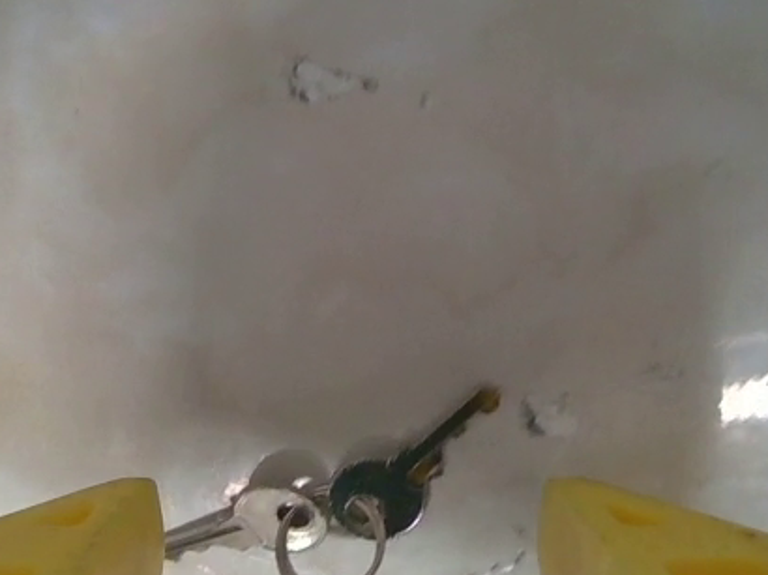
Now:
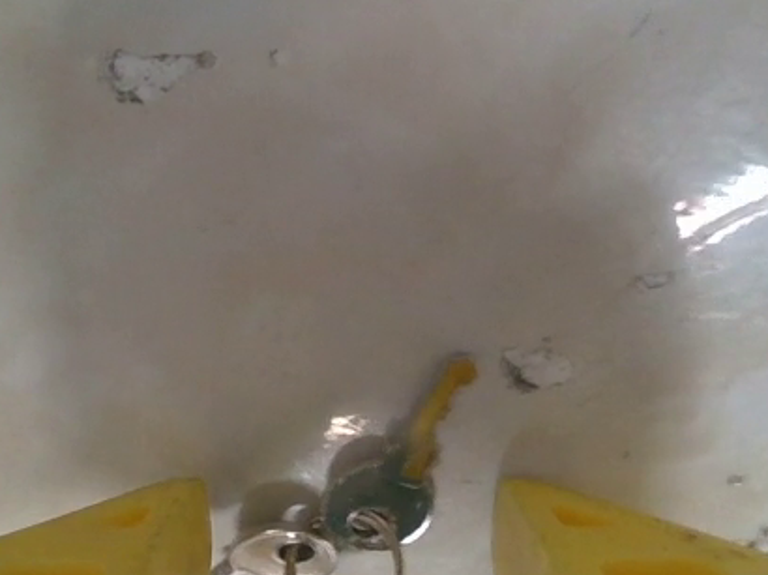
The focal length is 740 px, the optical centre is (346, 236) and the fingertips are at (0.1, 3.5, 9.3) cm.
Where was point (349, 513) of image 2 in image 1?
[350, 496]
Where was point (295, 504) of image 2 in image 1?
[304, 476]
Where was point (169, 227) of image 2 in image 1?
[292, 206]
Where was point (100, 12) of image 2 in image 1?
[303, 24]
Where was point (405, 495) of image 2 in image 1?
[403, 495]
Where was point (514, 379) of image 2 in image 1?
[527, 421]
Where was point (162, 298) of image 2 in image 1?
[263, 263]
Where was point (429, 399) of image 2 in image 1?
[451, 417]
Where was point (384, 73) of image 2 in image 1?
[506, 140]
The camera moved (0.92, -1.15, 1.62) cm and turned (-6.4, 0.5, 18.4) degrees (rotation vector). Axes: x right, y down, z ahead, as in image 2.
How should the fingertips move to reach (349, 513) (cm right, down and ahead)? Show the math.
Same point in image 1: (350, 496)
Lens distortion: small
With the camera's turn undone = (350, 496) rotated by (6.4, -0.5, -18.4) degrees = (410, 395)
Disparity in y = 395 - 513 = -118 px
Pixels from centre = 395 - 236 = 159 px
Depth = (focal length * move down - pixels from centre * move ahead) / disparity = (740 * (-1.15) - 159 * 1.62) / (-118) = (-851 - 257.58) / (-118) = -1108.58 / (-118) = 9.4 cm
Right of the camera = (x - centre x) * depth / focal length = (349 - 346) * 9.4 / 740 = 0.0 cm
Down from the camera = (y - centre y) * depth / focal length = (513 - 236) * 9.4 / 740 = 3.5 cm
From the fingertips = (right, down, depth) - fingertips = (0.0, 3.5, 9.4) - (0.1, 3.5, 9.3) = (-0.1, 0.0, 0.1) cm
Between the fingers? yes
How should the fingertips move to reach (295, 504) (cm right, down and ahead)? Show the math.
Same point in image 1: (304, 476)
Lens distortion: small
With the camera's turn undone = (304, 476) rotated by (6.4, -0.5, -18.4) degrees = (362, 391)
Disparity in y = 391 - 504 = -113 px
Pixels from centre = 391 - 236 = 155 px
Depth = (focal length * move down - pixels from centre * move ahead) / disparity = (740 * (-1.15) - 155 * 1.62) / (-113) = (-851 - 251.1) / (-113) = -1102.1 / (-113) = 9.8 cm
Right of the camera = (x - centre x) * depth / focal length = (295 - 346) * 9.8 / 740 = -0.7 cm
Down from the camera = (y - centre y) * depth / focal length = (504 - 236) * 9.8 / 740 = 3.5 cm
From the fingertips = (right, down, depth) - fingertips = (-0.7, 3.5, 9.8) - (0.1, 3.5, 9.3) = (-0.8, 0.0, 0.5) cm
Between the fingers? yes
